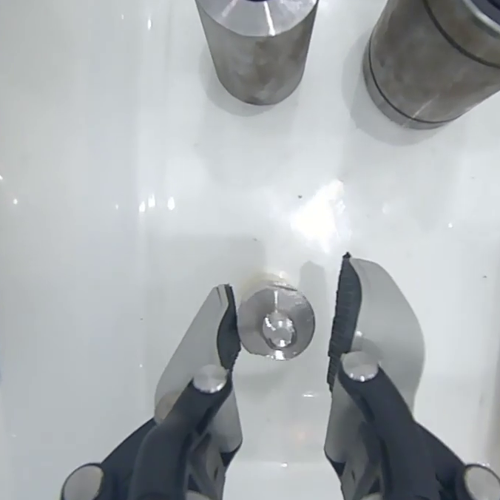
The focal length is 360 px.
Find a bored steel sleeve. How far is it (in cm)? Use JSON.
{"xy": [255, 7], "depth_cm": 9.6}
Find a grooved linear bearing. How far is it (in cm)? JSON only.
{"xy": [483, 16], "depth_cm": 8.0}
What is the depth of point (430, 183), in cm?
15.6
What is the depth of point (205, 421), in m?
0.079
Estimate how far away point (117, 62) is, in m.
0.140
